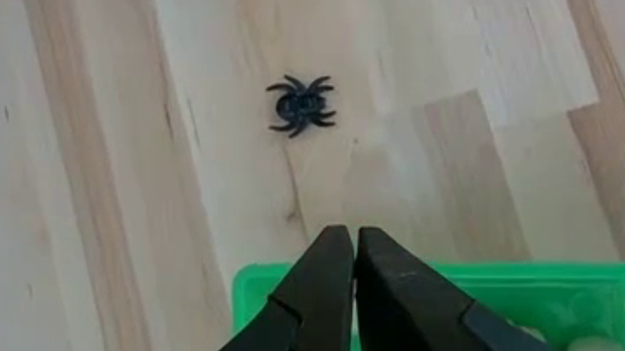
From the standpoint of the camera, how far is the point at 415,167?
243 millimetres

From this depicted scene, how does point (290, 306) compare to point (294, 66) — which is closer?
point (290, 306)

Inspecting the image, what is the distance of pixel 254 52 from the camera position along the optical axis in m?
0.26

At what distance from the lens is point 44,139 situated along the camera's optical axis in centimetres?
29.1

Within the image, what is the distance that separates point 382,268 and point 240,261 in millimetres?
183

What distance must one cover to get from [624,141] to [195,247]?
19.0 centimetres

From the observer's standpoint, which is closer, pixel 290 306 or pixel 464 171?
pixel 290 306

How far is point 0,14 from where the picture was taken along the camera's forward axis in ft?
0.99

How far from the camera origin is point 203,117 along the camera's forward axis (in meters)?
0.27

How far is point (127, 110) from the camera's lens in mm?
279

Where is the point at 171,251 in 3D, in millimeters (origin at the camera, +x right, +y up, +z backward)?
(-68, -36, -271)

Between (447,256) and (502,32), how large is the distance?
96 millimetres

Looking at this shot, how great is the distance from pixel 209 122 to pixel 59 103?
0.280ft

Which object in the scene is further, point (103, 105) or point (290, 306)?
point (103, 105)

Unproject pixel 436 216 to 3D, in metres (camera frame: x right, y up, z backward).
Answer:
(0.052, -0.017, -0.240)

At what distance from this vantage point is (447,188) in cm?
23.9

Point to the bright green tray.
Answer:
(519,310)

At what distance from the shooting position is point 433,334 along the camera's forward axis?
0.07 metres
